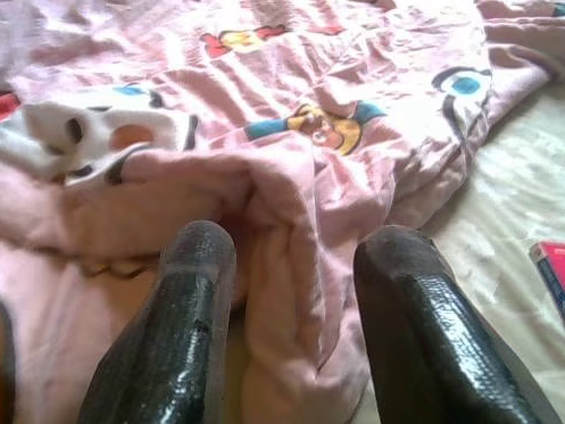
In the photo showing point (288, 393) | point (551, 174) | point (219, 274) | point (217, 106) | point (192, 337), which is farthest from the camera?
point (551, 174)

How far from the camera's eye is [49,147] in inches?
11.37

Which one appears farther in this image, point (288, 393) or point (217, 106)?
point (217, 106)

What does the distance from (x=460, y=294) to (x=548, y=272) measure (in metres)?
0.319

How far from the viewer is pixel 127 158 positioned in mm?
246

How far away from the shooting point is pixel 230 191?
0.762 feet

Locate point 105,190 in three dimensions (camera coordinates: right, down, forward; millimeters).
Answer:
(-100, -12, 253)

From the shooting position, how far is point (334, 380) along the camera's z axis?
22.3cm

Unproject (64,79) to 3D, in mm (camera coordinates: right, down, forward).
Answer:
(-185, -113, 381)

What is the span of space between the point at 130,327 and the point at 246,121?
0.306 metres

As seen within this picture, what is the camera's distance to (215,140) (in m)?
0.321

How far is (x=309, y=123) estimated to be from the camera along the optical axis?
0.361 m

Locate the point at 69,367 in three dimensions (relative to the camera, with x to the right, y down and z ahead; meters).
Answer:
(-0.101, 0.074, 0.210)

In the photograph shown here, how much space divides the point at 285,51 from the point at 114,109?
0.197 meters

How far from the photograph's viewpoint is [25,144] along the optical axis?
0.944ft

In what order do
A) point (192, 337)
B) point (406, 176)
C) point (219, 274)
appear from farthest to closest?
point (406, 176) > point (219, 274) > point (192, 337)

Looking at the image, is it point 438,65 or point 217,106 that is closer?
point 217,106

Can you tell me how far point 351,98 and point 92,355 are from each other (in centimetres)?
28.7

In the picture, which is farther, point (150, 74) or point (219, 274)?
point (150, 74)

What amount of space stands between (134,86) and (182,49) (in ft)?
0.386

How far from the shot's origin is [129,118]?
0.296 meters

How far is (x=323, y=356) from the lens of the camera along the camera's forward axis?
0.224 metres

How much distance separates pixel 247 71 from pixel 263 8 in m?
0.179
